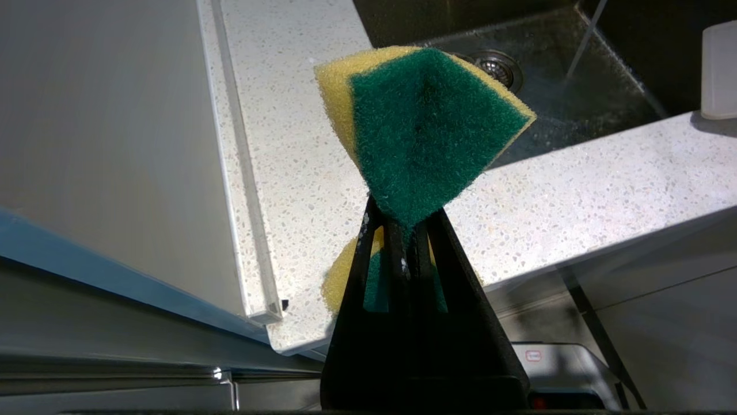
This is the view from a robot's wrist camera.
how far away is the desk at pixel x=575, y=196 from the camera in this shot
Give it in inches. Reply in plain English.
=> Measured from the camera, the desk at pixel x=575, y=196 is 13 in away.
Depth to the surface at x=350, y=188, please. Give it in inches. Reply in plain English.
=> Measured from the camera, the surface at x=350, y=188 is 14 in away.
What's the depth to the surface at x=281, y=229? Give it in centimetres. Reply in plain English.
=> In this image, the depth of the surface at x=281, y=229 is roughly 33 cm.
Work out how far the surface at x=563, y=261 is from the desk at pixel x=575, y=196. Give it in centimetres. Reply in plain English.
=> The distance separating the surface at x=563, y=261 and the desk at pixel x=575, y=196 is roughly 6 cm.
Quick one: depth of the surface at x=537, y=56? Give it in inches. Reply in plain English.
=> The range from the camera to the surface at x=537, y=56 is 27 in.
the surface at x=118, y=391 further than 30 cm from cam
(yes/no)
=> no
